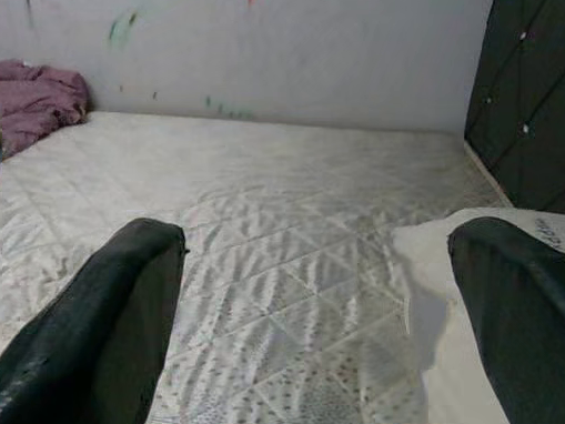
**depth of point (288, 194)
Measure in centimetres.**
Looks like 102.2 centimetres.

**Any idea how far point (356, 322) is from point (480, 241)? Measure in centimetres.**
60.7 centimetres or so.

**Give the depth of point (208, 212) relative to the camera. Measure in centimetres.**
94.0 centimetres or so.

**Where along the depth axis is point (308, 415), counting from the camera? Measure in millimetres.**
The camera is 534 millimetres from point (308, 415).

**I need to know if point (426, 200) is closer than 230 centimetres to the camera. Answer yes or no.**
yes

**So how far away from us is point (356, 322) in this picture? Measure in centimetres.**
Maybe 67.4 centimetres.

